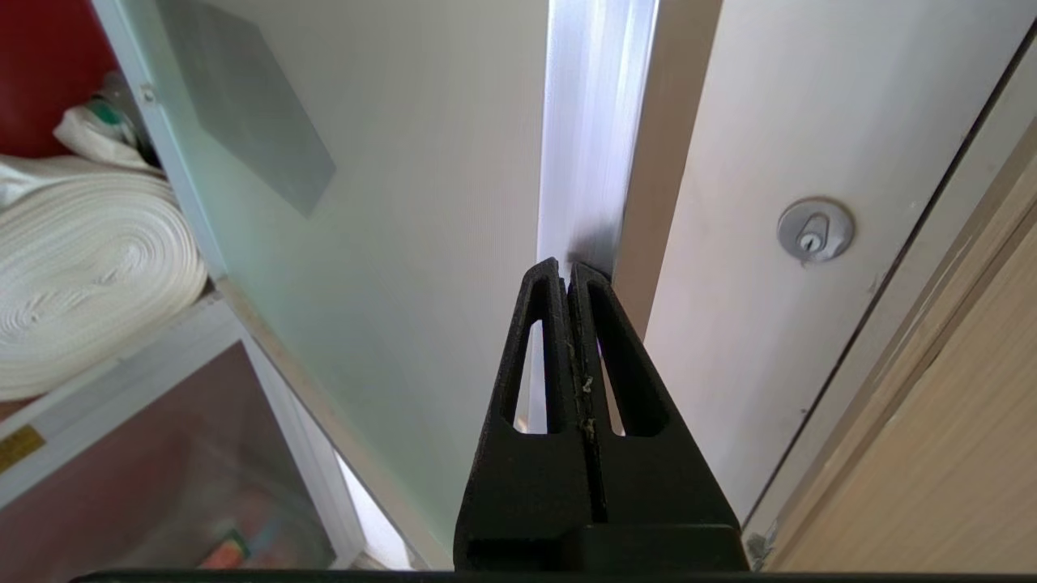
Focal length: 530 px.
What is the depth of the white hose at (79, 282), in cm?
55.9
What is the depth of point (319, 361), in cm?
52.4
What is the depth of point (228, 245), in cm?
60.7
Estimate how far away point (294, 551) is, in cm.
101.0
